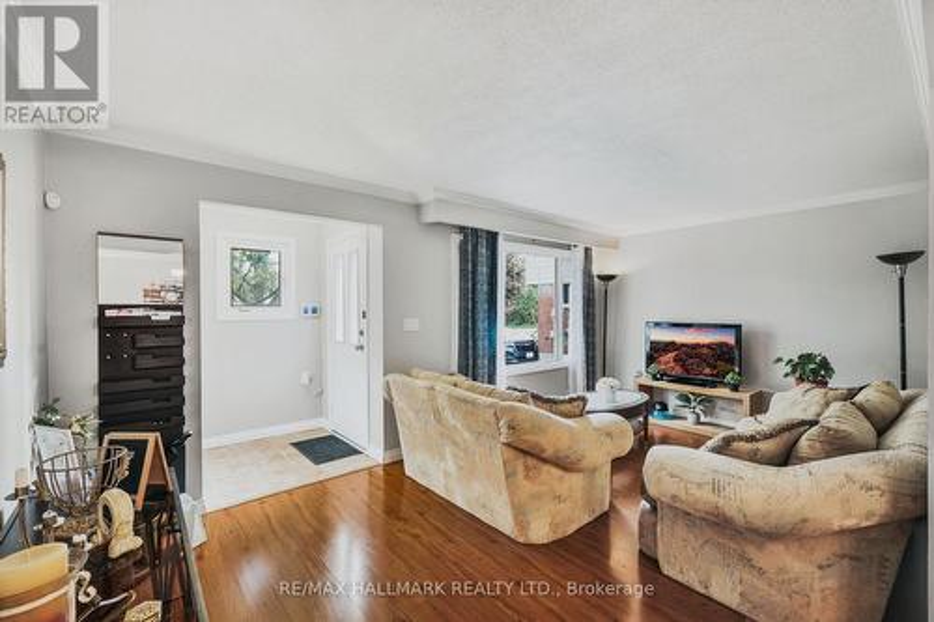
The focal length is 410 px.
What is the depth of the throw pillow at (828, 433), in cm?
177.9
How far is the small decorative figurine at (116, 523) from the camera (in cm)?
107.8
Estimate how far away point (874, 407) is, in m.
2.219
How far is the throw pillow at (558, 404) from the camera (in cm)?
247.1
